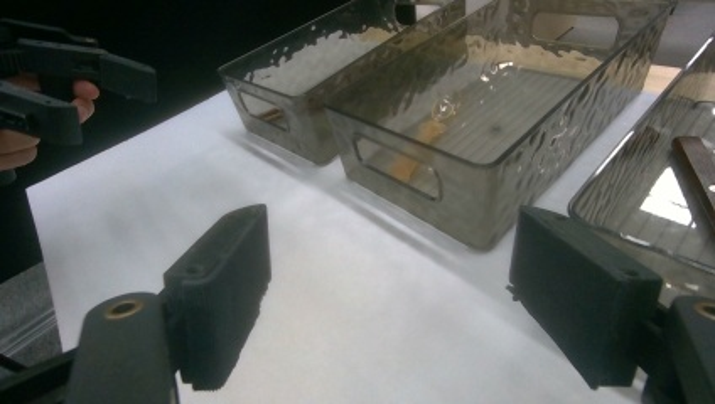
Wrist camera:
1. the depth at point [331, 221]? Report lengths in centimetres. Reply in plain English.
In camera coordinates, point [331, 221] has a depth of 30 centimetres.
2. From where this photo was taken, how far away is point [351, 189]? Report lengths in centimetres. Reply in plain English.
From where the picture was taken, point [351, 189] is about 32 centimetres away.
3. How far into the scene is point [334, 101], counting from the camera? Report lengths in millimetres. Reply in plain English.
The camera is separated from point [334, 101] by 293 millimetres.
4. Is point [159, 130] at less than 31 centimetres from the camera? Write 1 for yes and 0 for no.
0
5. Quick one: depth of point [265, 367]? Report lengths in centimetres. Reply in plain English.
In camera coordinates, point [265, 367] has a depth of 22 centimetres.
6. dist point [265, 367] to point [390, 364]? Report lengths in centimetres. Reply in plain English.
Taking depth into account, point [265, 367] and point [390, 364] are 8 centimetres apart.
